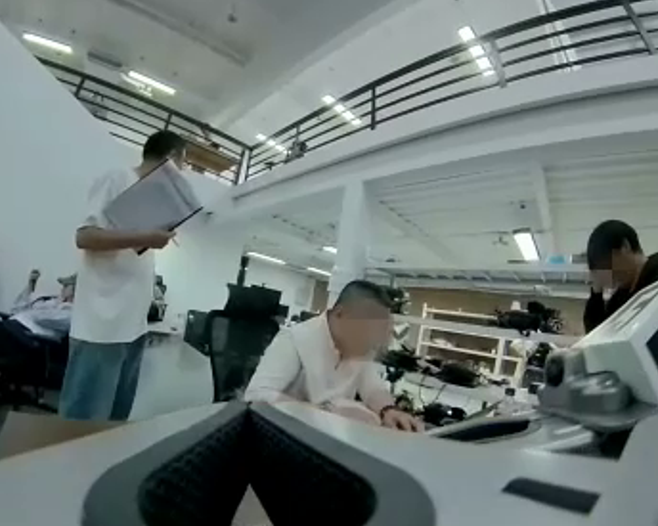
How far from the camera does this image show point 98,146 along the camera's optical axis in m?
1.89

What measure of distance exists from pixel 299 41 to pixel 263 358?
512.0cm

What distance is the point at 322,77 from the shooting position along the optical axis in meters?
4.78

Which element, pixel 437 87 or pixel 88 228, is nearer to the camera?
pixel 88 228

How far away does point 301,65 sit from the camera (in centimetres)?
417.6

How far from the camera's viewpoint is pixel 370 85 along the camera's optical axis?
10.205 feet

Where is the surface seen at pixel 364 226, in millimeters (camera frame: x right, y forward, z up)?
(339, 2795, 342)

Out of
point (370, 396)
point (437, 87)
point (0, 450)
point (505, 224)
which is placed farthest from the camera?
point (505, 224)

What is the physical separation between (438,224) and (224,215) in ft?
10.77

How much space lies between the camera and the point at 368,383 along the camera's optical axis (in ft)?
3.68

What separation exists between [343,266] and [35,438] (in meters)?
2.49

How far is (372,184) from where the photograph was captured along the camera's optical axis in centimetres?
280.5

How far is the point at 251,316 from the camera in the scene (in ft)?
4.77

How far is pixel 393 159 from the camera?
8.445 feet

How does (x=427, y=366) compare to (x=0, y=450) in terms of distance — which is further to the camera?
(x=427, y=366)

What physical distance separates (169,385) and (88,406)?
4.01 meters

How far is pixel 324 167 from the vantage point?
3.10 meters

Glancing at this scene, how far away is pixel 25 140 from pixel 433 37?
5199 mm

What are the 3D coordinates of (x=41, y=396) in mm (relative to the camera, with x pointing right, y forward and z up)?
(-1716, 1116, -877)

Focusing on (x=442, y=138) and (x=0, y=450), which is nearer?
(x=0, y=450)

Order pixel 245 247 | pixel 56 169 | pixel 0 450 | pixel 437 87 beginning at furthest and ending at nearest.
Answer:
pixel 245 247 → pixel 437 87 → pixel 56 169 → pixel 0 450

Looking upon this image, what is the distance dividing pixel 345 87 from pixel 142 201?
519.5 centimetres

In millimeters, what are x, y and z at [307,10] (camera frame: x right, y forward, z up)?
(-106, 3946, 4178)
